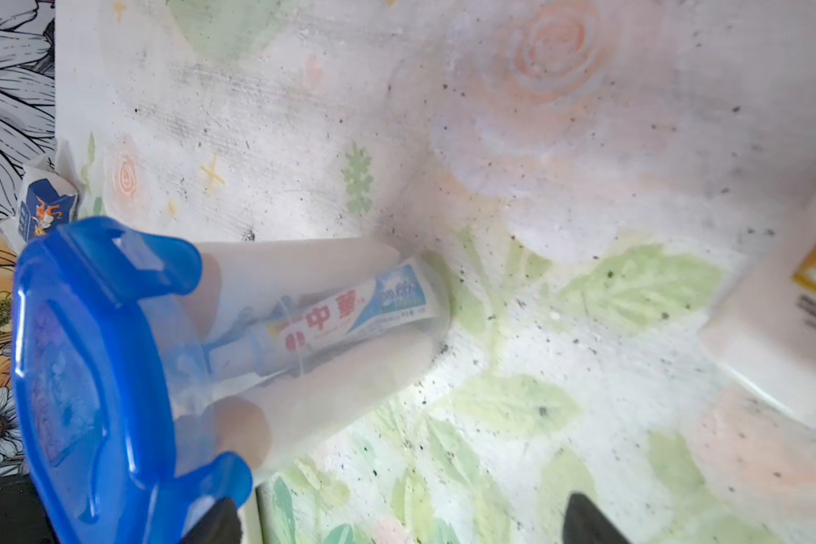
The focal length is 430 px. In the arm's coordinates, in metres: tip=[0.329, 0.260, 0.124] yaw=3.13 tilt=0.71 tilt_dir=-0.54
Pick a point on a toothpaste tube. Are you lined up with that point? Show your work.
Toothpaste tube: pixel (354, 305)
Spot straight below the gripper: (559, 367)
Error right in the image ≈ -0.066 m
Error up in the image ≈ 0.025 m
Image right, in the arm's axes = (cos(yaw), sin(yaw)) = (cos(3.13), sin(3.13)) = (-1.000, 0.012)
Image up, in the arm's axes = (-sin(yaw), cos(yaw)) = (-0.012, -1.000)
Move = error right × image right + error up × image up = -0.066 × (-1.000, 0.012) + 0.025 × (-0.012, -1.000) = (0.066, -0.026) m
Target = tip + move = (0.329, 0.260) + (0.066, -0.026) = (0.395, 0.234) m
Distance to move = √(0.066² + (-0.026)²) = 0.071 m
Lined up (within 0.02 m)? 0.071 ≥ 0.02, so no
